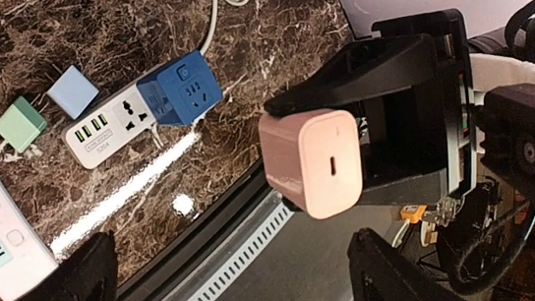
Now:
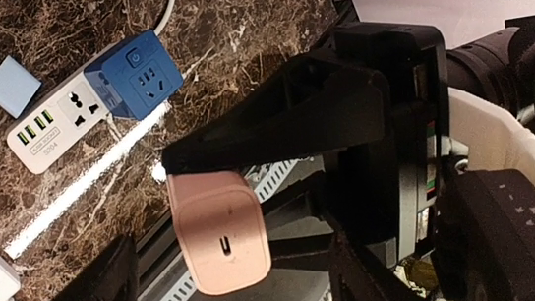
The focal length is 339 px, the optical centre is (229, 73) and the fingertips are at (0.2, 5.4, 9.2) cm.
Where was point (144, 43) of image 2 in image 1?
[192, 61]
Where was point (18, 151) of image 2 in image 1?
[74, 147]
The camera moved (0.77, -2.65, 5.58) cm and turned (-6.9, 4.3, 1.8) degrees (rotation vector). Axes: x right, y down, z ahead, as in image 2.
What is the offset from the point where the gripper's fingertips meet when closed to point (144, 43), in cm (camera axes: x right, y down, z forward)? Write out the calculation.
Same point in image 1: (192, 61)
Lens distortion: small
Without the rotation = (192, 61) rotated by (6.9, -4.3, -1.8) degrees = (164, 21)
Parallax in y = 21 - 43 = -22 px
Pixels from centre = 21 - 73 = -52 px
Depth = (focal length · move down - pixels from centre · move ahead) / parallax = (339 · (-2.65) - (-52) · 5.58) / (-22) = (-898.35 - (-290.16)) / (-22) = -608.19 / (-22) = 27.6 cm
Right of the camera ≈ -7.1 cm
Down from the camera ≈ -2.5 cm
Offset = (right, down, depth) - fingertips = (-7.1, -2.5, 27.6) - (0.2, 5.4, 9.2) = (-7.3, -7.9, 18.4) cm
Between the fingers? no
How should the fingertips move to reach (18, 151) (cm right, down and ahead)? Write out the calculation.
Same point in image 1: (74, 147)
Lens distortion: too large to triangulate
Depth by eye ≈ 25.6 cm
Right of the camera ≈ -18.9 cm
Down from the camera ≈ 7.0 cm
Offset = (right, down, depth) - fingertips = (-18.9, 7.0, 25.6) - (0.2, 5.4, 9.2) = (-19.1, 1.6, 16.4) cm
Between the fingers? no
